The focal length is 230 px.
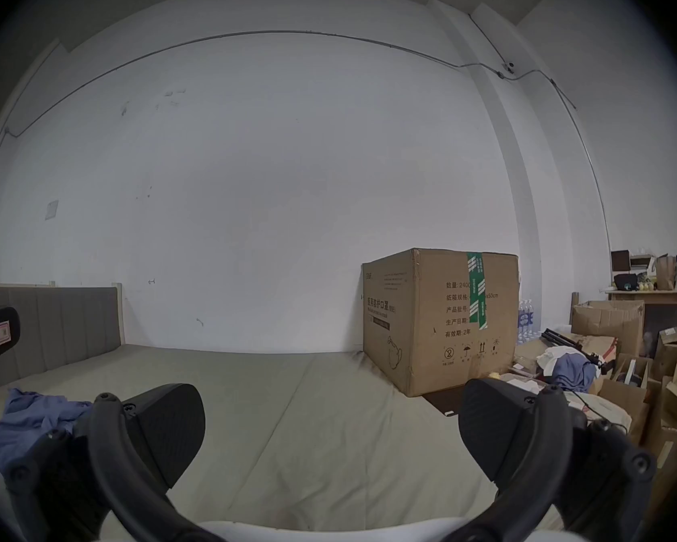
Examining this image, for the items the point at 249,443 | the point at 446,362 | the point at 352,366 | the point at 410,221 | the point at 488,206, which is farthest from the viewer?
the point at 488,206

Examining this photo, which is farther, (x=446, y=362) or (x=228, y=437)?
(x=446, y=362)

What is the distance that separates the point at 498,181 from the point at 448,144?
58.0 centimetres

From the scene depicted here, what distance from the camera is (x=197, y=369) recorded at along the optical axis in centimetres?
81.5

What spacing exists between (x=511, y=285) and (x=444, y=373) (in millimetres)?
458

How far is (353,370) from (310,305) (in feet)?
1.474

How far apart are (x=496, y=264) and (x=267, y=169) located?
128.2cm

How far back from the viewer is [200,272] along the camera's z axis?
3.714ft

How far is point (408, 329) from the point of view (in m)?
0.723

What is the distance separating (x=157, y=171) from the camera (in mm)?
1091

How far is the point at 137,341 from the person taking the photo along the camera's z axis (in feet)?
3.308

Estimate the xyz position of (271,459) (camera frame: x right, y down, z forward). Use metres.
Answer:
(-0.138, 0.396, 0.361)

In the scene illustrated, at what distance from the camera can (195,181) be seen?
3.770ft

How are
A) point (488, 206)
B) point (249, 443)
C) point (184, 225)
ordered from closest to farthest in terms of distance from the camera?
point (249, 443) → point (184, 225) → point (488, 206)

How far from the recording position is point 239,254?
1184 mm

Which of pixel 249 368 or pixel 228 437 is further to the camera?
pixel 249 368

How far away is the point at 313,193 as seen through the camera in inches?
50.58

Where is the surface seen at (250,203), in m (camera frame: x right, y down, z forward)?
(-0.502, -0.388, 1.212)

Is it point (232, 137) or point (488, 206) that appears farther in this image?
point (488, 206)

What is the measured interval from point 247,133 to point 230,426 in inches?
60.20

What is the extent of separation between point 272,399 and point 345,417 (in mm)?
248

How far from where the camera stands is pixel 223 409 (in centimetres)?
53.5

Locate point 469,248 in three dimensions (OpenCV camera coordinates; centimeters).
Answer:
(93.4, -16.6, 146.3)
